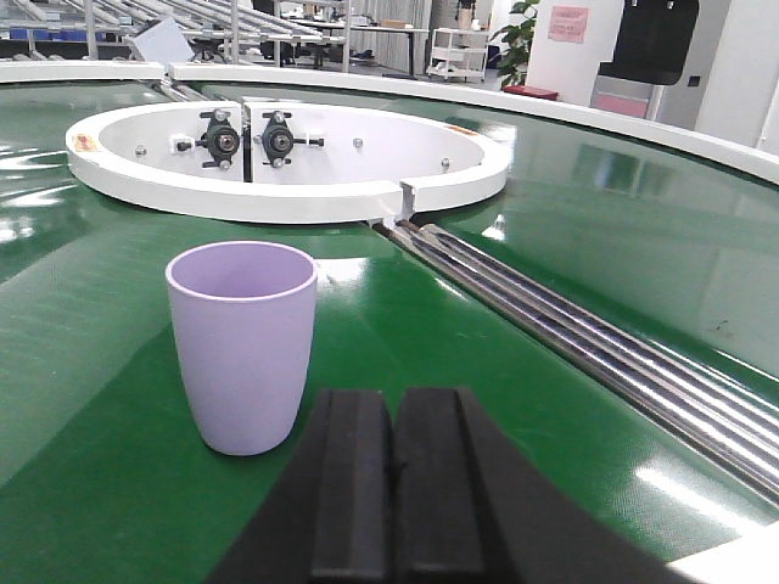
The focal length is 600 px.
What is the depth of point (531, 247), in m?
0.668
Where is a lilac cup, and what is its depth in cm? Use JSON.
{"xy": [241, 344], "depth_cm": 29.5}
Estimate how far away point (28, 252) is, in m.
0.546
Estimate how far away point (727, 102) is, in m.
3.087
